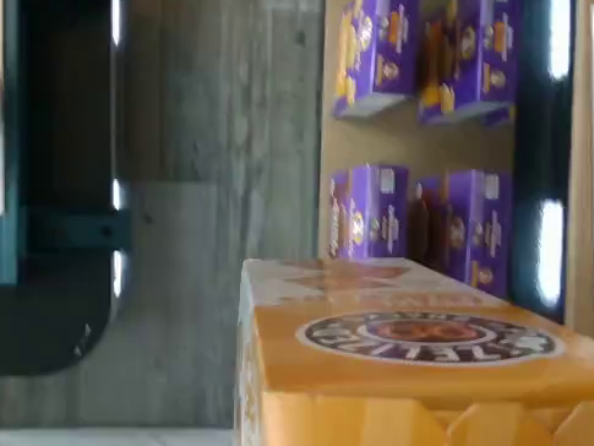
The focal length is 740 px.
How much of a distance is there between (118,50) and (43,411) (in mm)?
542

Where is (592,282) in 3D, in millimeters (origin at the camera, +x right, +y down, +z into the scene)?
(138, 28, 352)

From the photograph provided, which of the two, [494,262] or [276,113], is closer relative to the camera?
[494,262]

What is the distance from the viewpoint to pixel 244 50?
1.054 metres

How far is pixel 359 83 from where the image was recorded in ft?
2.801

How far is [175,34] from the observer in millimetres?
1038

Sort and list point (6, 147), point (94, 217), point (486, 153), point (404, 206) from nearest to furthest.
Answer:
1. point (6, 147)
2. point (94, 217)
3. point (404, 206)
4. point (486, 153)

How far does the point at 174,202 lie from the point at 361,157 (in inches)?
10.66

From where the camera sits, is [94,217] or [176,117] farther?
[176,117]

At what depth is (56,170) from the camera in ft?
2.274

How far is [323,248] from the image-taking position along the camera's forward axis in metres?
1.005

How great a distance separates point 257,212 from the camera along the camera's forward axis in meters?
1.058

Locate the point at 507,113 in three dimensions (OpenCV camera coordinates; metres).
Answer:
(0.259, -0.135, 0.921)

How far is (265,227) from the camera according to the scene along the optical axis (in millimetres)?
1060

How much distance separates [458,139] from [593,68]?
0.680 m

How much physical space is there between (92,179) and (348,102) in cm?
34.8

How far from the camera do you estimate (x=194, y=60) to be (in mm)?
1043

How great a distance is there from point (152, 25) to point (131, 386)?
507 millimetres

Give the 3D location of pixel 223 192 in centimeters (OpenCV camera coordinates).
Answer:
(-10.5, -4.3, 105.0)

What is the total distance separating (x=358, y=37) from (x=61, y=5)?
0.341 m

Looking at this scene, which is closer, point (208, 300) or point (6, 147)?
point (6, 147)

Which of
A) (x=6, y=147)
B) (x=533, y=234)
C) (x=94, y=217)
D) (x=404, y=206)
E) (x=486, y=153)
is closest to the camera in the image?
(x=533, y=234)

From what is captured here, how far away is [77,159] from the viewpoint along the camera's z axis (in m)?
0.697
